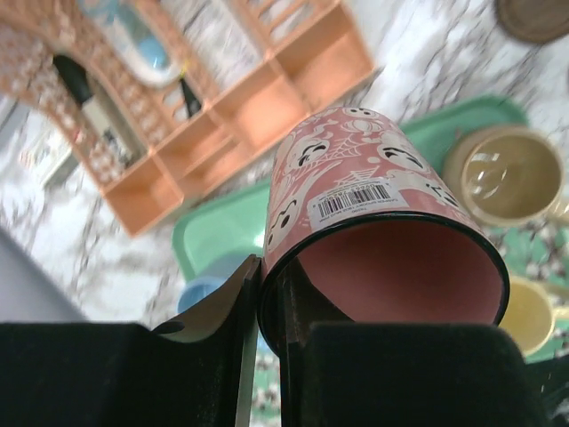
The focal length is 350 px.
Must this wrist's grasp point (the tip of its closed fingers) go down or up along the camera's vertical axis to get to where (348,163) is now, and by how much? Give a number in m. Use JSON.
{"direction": "up", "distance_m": 0.039}

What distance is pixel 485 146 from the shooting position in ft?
1.193

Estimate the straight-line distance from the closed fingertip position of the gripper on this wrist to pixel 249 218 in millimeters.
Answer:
309

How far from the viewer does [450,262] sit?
0.142 m

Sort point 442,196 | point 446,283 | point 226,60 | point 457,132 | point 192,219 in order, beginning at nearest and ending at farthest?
point 442,196, point 446,283, point 457,132, point 226,60, point 192,219

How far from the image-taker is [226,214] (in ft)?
1.511

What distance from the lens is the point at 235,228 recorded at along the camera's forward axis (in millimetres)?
461

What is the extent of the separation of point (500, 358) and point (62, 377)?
0.040 m

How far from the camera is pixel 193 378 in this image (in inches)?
1.75

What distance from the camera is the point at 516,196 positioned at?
13.71 inches

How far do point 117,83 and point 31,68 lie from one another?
0.366 feet

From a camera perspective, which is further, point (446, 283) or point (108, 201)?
point (108, 201)

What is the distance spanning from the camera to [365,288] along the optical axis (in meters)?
0.170

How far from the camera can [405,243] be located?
0.169 metres

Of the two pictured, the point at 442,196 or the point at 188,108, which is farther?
the point at 188,108

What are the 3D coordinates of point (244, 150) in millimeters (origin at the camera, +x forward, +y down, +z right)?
(431, -83, -54)

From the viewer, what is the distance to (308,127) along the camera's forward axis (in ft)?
0.587

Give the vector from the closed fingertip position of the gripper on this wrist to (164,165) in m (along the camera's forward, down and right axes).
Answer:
(0.230, -0.076, -0.128)

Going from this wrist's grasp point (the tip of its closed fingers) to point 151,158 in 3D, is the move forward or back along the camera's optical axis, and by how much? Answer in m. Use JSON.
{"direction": "forward", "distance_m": 0.237}

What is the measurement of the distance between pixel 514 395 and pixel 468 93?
16.79 inches

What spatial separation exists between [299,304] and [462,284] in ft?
0.267

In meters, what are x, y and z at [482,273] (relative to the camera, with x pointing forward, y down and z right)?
(0.124, 0.020, 0.070)

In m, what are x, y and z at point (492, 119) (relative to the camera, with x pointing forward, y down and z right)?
(0.381, -0.109, 0.226)

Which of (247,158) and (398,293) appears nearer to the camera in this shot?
(398,293)

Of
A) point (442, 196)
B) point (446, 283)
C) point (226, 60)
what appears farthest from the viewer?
point (226, 60)

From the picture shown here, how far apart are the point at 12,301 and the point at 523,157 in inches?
26.72

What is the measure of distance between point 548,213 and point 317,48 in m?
0.287
